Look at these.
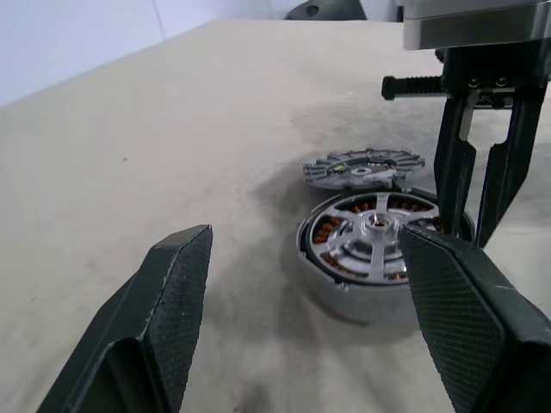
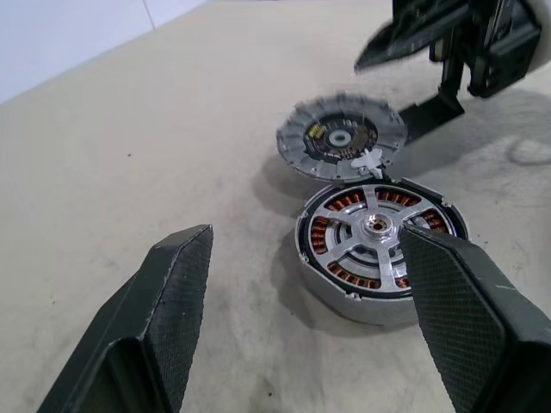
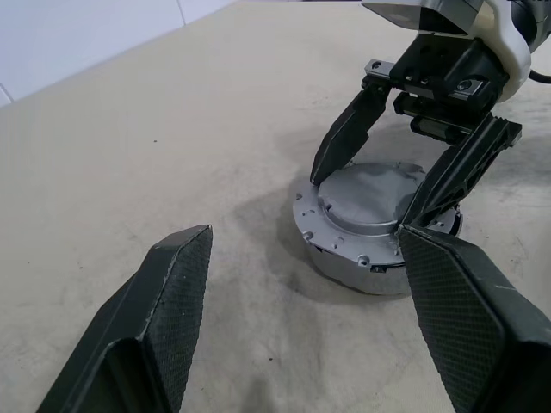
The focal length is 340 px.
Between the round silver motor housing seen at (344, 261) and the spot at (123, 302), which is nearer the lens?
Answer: The spot at (123, 302), it seems.
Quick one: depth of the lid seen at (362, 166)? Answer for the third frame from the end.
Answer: Around 25.1 centimetres.
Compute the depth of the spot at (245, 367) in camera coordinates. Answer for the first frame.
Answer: Approximately 16.5 centimetres.
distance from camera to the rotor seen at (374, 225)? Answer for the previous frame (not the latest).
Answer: I'd say 18.9 centimetres.
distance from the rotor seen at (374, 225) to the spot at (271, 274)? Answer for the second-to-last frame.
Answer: Straight line: 6.8 centimetres.
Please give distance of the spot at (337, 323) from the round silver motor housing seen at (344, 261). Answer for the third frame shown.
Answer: About 3.5 centimetres, straight-line.
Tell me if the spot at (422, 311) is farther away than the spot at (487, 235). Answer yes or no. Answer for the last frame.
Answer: No.
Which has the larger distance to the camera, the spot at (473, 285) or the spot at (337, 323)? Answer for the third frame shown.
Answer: The spot at (337, 323) is farther.
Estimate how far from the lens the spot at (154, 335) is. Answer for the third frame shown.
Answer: I'd estimate 6.1 centimetres.
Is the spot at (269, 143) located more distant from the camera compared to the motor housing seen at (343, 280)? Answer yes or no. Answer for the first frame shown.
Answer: Yes.
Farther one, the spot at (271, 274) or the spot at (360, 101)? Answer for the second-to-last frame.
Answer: Looks like the spot at (360, 101).
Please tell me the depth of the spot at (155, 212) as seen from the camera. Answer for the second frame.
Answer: The depth is 26.8 centimetres.
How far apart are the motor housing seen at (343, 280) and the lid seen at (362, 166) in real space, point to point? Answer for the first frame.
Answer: About 10.8 centimetres apart.
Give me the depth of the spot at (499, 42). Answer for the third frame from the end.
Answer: 11.7 centimetres.
